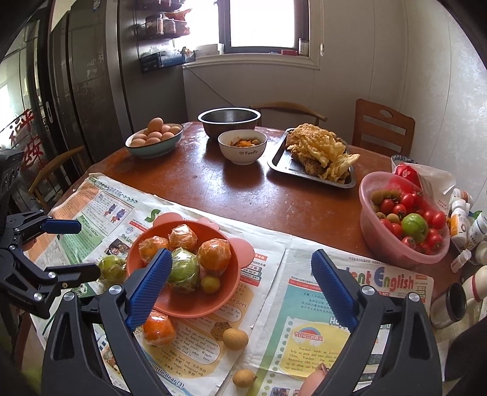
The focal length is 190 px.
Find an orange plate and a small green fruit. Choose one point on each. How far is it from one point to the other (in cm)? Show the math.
Orange plate: at (183, 308), depth ≈ 18.9 cm
Small green fruit: at (210, 285), depth ≈ 19.9 cm
Offset in the image plane ≈ 4.5 cm
Depth offset = 19.9 - 18.9 = 1.0 cm
Distance = sqrt(offset in the image plane^2 + depth offset^2) = sqrt(4.5^2 + 1.0^2) = 4.6 cm
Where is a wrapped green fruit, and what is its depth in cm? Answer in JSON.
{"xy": [113, 268], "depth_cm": 19.1}
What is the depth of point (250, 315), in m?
0.189
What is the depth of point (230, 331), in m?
0.158
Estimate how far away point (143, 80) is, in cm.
74.4
